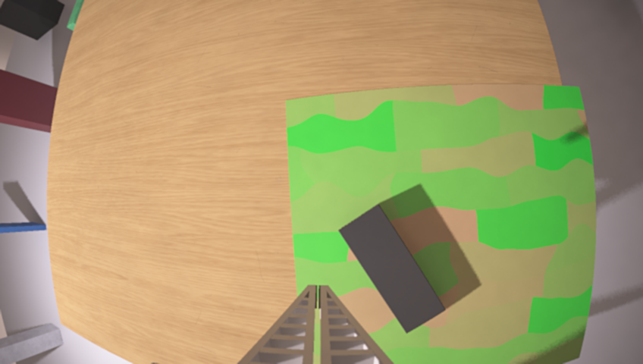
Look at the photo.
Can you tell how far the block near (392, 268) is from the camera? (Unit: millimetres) 256 mm.
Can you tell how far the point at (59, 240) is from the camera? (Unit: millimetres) 389 mm.
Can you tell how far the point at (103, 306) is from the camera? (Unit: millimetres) 358 mm.
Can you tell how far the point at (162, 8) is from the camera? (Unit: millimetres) 362 mm.
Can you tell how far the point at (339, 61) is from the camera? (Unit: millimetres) 302 mm.
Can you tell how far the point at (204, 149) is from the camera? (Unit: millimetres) 327 mm.
